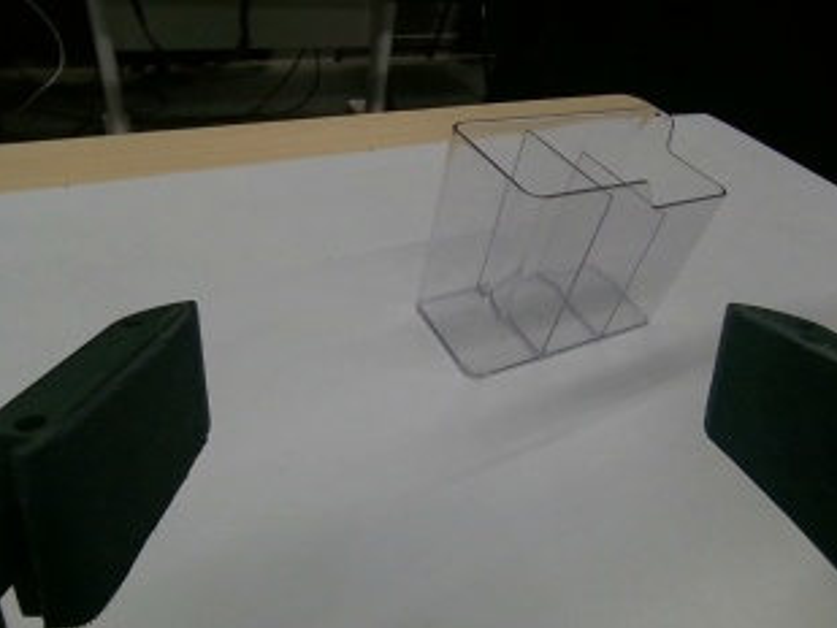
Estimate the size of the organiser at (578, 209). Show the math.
Actual span ≈ 13.6 cm
Opposite edges: (427, 252), (703, 232)
Apparent span = √((703 - 427)² + (252 - 232)²) = 277 px
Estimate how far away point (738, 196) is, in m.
0.480
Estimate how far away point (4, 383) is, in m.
0.238
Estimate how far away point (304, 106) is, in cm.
188.5
